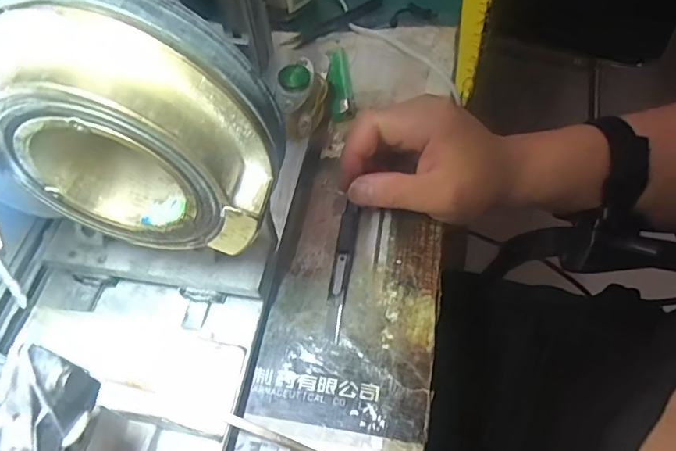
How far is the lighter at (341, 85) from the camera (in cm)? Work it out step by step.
Opposite edges: (332, 49), (344, 121)
Physical span across the view: about 6.2 cm
Span in the image = sqrt((344 - 332)^2 + (121 - 49)^2) = 73 px
Focal length: about 490 px
Distance = focal length * physical span / span in the image = 490 * 6.2 / 73 = 41.6 cm
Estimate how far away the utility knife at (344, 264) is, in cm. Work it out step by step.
Opposite edges: (354, 204), (332, 338)
Physical span across the view: about 9.2 cm
Span in the image = sqrt((354 - 332)^2 + (338 - 204)^2) = 136 px
Distance = focal length * physical span / span in the image = 490 * 9.2 / 136 = 33.1 cm
